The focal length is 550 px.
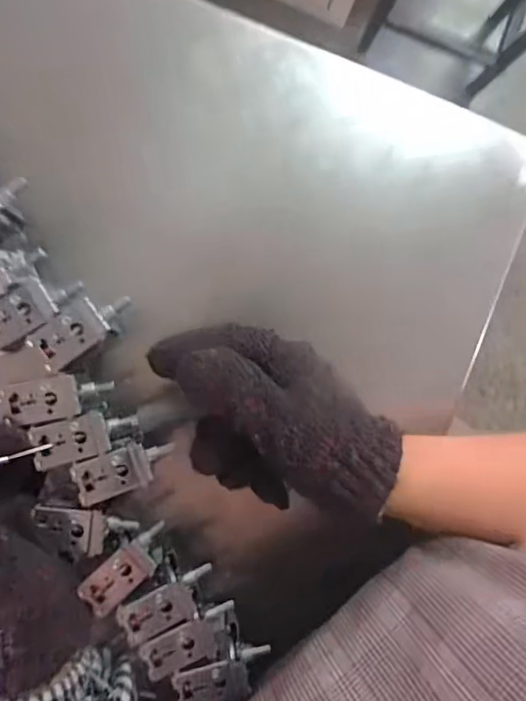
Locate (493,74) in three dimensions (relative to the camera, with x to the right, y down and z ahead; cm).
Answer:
(51.1, -61.2, 121.4)

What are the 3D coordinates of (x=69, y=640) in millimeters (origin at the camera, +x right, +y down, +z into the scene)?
(-96, 144, 272)

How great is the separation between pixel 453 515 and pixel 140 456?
17.6cm

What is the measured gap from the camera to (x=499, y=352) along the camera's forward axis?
54.11 inches

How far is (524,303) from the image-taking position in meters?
1.35

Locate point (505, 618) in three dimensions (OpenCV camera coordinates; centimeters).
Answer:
(10.1, 11.2, 22.8)

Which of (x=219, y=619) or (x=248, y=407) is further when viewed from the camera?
(x=219, y=619)

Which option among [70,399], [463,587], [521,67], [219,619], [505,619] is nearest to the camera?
[505,619]

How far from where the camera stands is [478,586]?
25.1 centimetres

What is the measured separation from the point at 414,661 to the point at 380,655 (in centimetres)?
1.8

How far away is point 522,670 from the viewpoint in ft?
0.68

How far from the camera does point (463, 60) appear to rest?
4.196 feet

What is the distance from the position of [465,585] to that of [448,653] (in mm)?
34

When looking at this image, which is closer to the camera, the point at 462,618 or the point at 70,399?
the point at 462,618

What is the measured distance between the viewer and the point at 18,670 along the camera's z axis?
0.25 metres

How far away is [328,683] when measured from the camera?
10.06 inches

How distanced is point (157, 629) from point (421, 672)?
0.453 feet

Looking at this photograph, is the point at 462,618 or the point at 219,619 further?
the point at 219,619

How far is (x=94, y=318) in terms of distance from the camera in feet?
0.91

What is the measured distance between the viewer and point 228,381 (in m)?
0.27

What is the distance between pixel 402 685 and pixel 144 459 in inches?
6.26

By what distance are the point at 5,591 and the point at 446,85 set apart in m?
1.43

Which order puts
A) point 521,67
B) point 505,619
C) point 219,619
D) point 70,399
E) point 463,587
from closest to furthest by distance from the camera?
point 505,619
point 463,587
point 70,399
point 219,619
point 521,67
